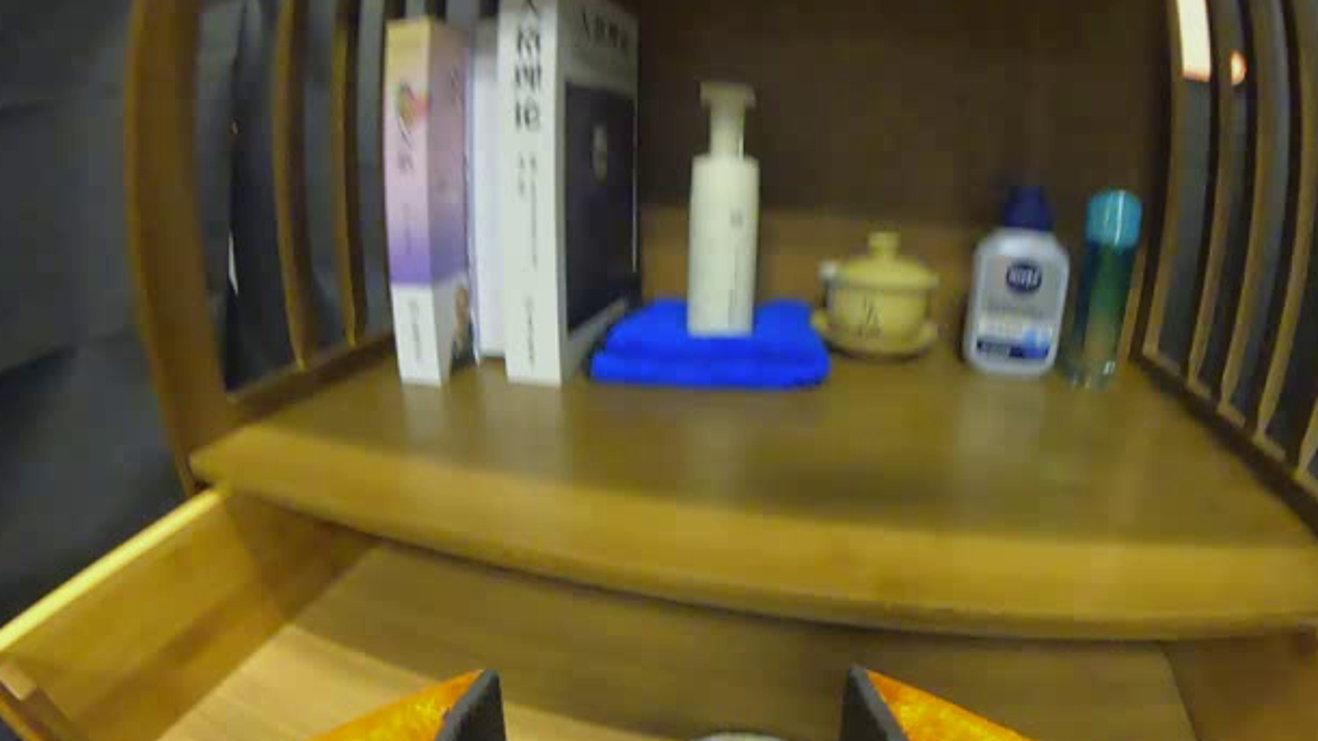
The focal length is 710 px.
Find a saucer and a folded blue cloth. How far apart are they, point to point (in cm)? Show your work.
Saucer: at (861, 351), depth ≈ 45.7 cm
Folded blue cloth: at (709, 348), depth ≈ 40.6 cm
Difference across the image ≈ 10.1 cm
Depth difference = 45.7 - 40.6 = 5.1 cm
Distance = √(difference across the image² + depth difference²) = √(10.1² + 5.1²) = 11.3 cm
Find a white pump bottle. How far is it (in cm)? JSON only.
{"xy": [722, 214], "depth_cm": 42.9}
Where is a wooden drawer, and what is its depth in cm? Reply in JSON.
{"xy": [158, 636], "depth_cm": 24.5}
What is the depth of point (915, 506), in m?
0.273
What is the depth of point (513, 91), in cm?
34.5
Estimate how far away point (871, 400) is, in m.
0.390
